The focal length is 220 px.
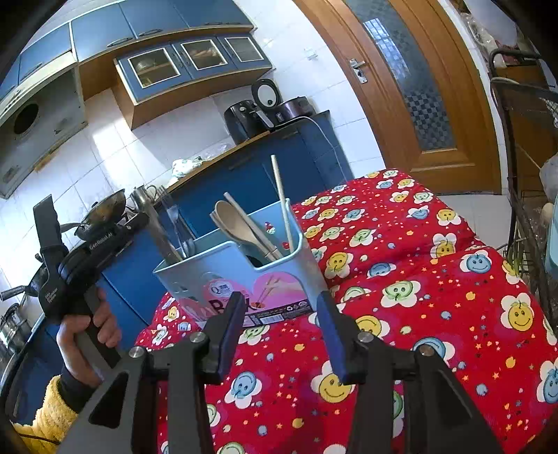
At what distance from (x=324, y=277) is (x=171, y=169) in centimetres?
125.8

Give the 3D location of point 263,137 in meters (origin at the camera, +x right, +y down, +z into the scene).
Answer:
(-0.083, -0.524, 0.971)

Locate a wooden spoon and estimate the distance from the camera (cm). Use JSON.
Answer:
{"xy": [234, 224], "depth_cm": 23.1}

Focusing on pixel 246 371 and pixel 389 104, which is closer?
pixel 246 371

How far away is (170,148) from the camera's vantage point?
1.14 meters

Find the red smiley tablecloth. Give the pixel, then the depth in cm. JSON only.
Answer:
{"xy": [419, 297], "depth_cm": 15.5}

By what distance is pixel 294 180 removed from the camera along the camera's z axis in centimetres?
114.1

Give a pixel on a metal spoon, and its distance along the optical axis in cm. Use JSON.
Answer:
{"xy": [157, 227], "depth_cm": 26.2}

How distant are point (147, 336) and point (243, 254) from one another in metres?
0.31

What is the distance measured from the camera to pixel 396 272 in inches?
8.17

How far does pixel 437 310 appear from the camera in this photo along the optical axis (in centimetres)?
13.4

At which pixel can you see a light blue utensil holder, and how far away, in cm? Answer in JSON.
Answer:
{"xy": [241, 276], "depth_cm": 20.5}

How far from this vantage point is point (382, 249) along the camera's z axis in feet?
0.77

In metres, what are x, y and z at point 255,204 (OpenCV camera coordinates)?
(-0.115, -0.179, 0.979)

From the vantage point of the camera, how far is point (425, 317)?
13.7 cm

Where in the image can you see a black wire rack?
(512, 157)

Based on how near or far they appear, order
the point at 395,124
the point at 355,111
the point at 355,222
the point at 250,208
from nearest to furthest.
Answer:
the point at 355,222
the point at 250,208
the point at 395,124
the point at 355,111

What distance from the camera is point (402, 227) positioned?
24.0 centimetres

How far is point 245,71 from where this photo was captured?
111.2 centimetres

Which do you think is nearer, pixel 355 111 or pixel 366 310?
pixel 366 310

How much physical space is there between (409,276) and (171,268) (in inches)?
10.01

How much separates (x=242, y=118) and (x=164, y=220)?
31.56 inches
